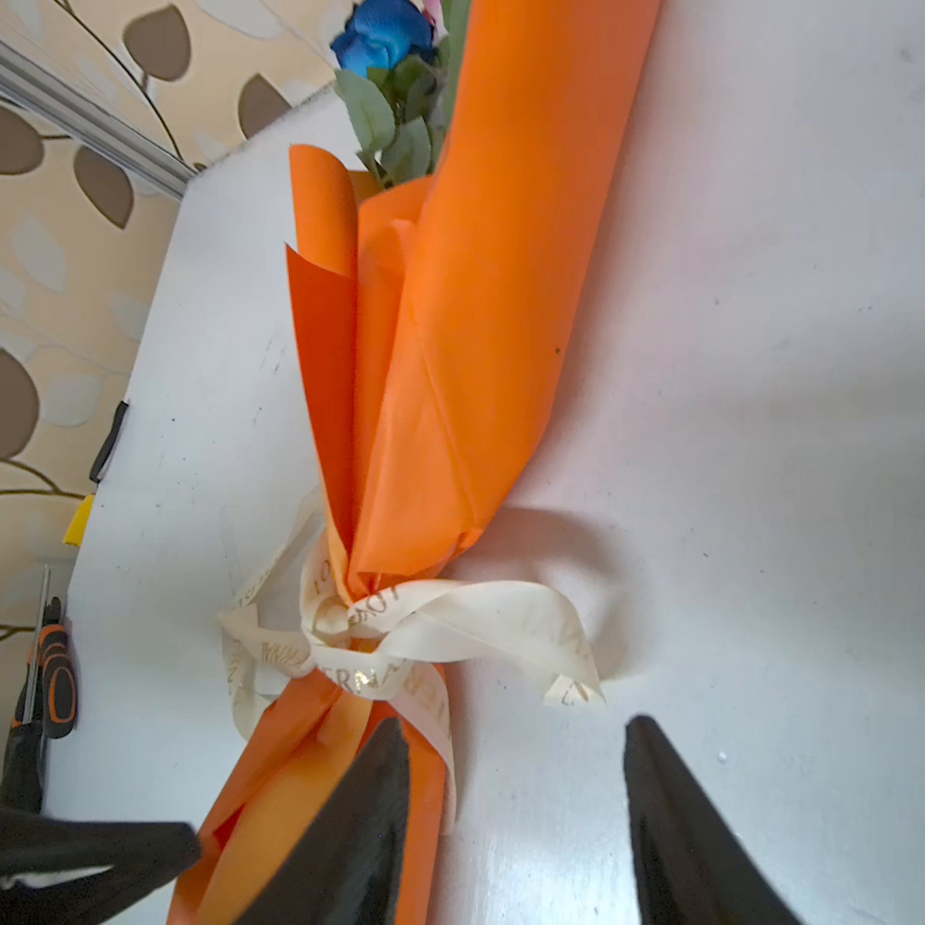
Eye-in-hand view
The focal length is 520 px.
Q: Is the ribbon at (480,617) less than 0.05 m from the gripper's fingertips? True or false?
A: False.
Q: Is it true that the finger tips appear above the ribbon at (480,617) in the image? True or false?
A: False.
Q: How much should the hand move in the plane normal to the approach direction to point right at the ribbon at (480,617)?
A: Left by 0.010 m, down by 0.048 m.
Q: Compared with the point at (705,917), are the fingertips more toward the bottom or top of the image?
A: Top.
